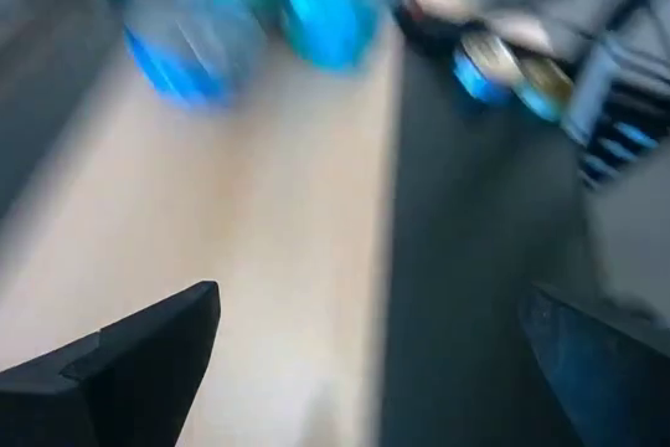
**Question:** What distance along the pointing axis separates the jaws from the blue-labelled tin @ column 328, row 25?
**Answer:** 25.1 centimetres.

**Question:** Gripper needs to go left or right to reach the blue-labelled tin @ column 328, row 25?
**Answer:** Left.

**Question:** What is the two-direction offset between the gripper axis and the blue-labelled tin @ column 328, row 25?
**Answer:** Left: 1.7 centimetres; up: 9.7 centimetres.

